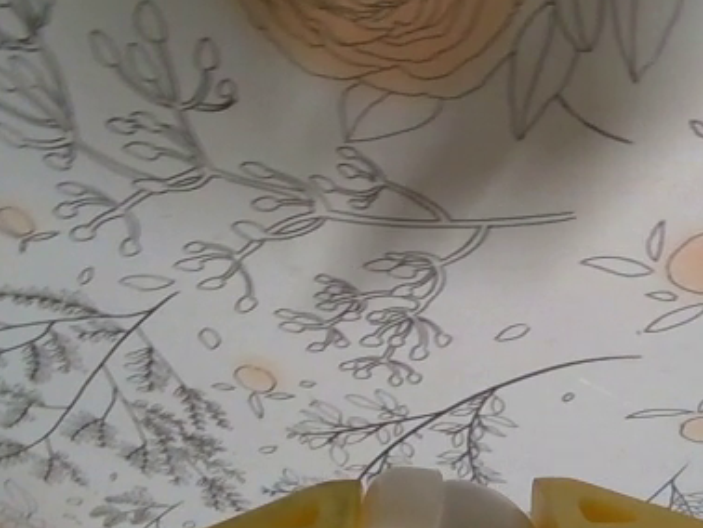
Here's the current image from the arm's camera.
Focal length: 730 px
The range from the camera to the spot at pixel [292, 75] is 0.10 m.
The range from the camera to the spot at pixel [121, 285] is 0.15 m.
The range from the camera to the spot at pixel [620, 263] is 0.11 m.
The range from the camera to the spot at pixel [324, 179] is 0.11 m.
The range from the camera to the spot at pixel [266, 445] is 0.18 m.
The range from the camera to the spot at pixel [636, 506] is 0.08 m.
